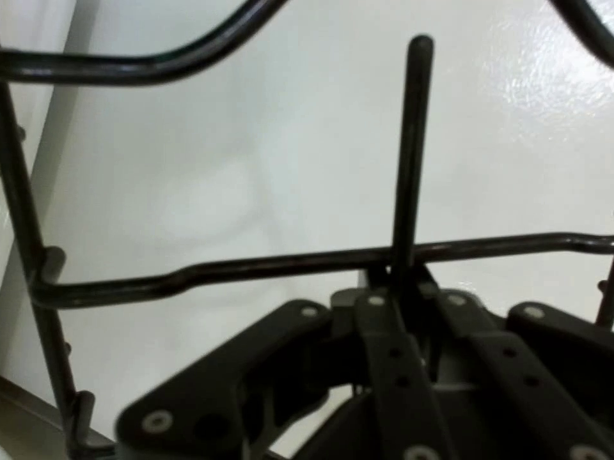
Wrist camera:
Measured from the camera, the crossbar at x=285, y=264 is 14.4 centimeters away.
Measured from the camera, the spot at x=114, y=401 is 47.5 centimeters away.
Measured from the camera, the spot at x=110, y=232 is 43.7 centimeters away.
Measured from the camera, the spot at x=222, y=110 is 39.9 centimeters away.
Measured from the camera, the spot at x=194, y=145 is 40.9 centimeters away.
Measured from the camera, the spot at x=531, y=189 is 37.6 centimeters away.
